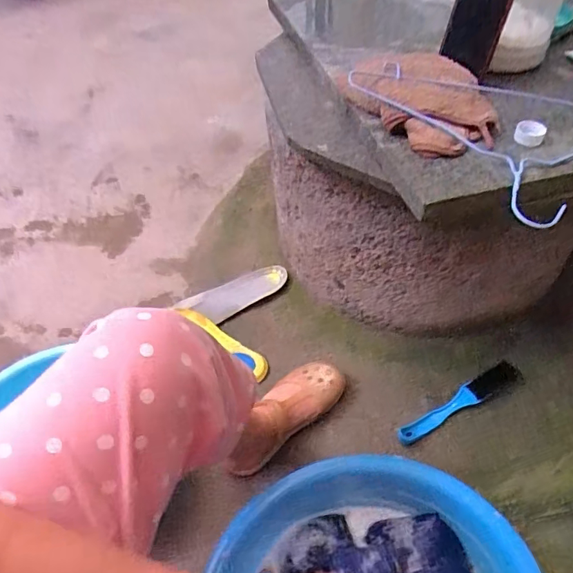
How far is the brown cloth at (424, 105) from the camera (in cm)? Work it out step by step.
Edge pixels: (372, 57), (491, 148)
True size ≈ 18.5 cm
Size in the image = √((491 - 372)² + (148 - 57)²) = 150 px
Focal length ≈ 470 px
Depth = focal length × true size / size in the image = 470 × 18.5 / 150 = 58.0 cm
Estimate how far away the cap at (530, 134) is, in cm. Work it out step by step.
Edge pixels: (513, 134), (546, 134)
True size ≈ 4.0 cm
Size in the image = 546 - 513 = 33 px
Depth = focal length × true size / size in the image = 470 × 4.0 / 33 = 57.0 cm
